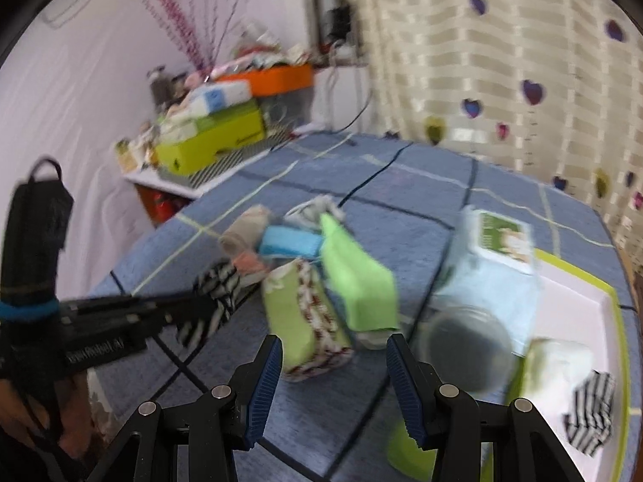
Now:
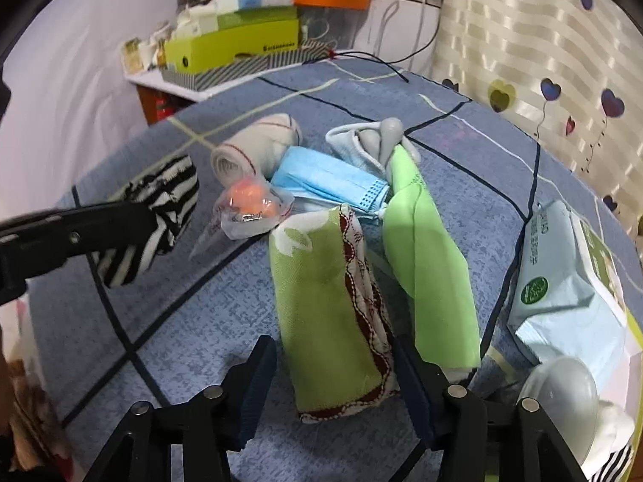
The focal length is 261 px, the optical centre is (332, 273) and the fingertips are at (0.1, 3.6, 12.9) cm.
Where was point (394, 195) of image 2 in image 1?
[324, 244]
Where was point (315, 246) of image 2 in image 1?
[284, 285]
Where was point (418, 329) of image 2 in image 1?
[348, 314]
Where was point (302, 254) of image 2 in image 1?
[277, 291]
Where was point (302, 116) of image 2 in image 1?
[274, 200]
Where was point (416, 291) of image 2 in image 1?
[345, 295]
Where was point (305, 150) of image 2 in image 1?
[275, 228]
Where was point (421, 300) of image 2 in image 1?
[349, 300]
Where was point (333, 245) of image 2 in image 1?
[294, 282]
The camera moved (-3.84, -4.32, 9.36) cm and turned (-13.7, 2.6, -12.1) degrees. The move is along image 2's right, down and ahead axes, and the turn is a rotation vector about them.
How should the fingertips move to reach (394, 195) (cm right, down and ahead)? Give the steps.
Same point in image 1: (324, 244)
Lens distortion: small
Without the rotation = (324, 244) rotated by (13.7, -2.6, 12.1) degrees = (325, 176)
Parallax in x = 325 - 394 = -69 px
Pixels from centre = 325 - 332 = -7 px
Depth = (focal length * move right - pixels from centre * move ahead) / parallax = (261 * (-3.84) - (-7) * 9.36) / (-69) = (-1002.24 - (-65.52)) / (-69) = -936.72 / (-69) = 13.6 cm
Right of the camera ≈ 3.4 cm
Down from the camera ≈ -4.2 cm
Offset = (right, down, depth) - fingertips = (3.4, -4.2, 13.6) - (0.1, 3.6, 12.9) = (3.3, -7.8, 0.7) cm
If I closed now, would that point be between the fingertips? no
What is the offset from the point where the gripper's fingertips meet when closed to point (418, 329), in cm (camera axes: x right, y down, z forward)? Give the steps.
Same point in image 1: (348, 314)
Lens distortion: small
Without the rotation = (348, 314) rotated by (13.7, -2.6, 12.1) degrees = (334, 253)
Parallax in x = 334 - 418 = -84 px
Pixels from centre = 334 - 332 = 2 px
Depth = (focal length * move right - pixels from centre * move ahead) / parallax = (261 * (-3.84) - 2 * 9.36) / (-84) = (-1002.24 - 18.72) / (-84) = -1020.96 / (-84) = 12.2 cm
Right of the camera ≈ 4.2 cm
Down from the camera ≈ 2.7 cm
Offset = (right, down, depth) - fingertips = (4.2, 2.7, 12.2) - (0.1, 3.6, 12.9) = (4.1, -0.9, -0.7) cm
If I closed now, would that point be between the fingertips? maybe
